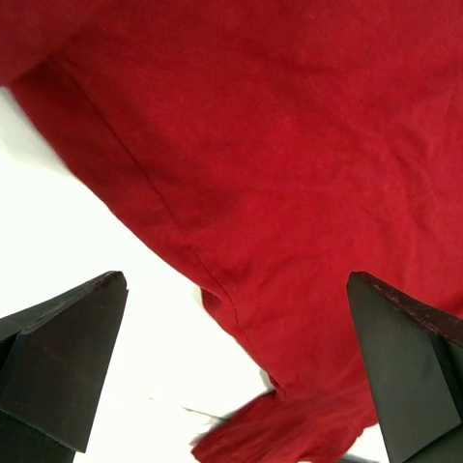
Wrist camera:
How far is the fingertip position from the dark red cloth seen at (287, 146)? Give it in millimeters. About 75 millimeters
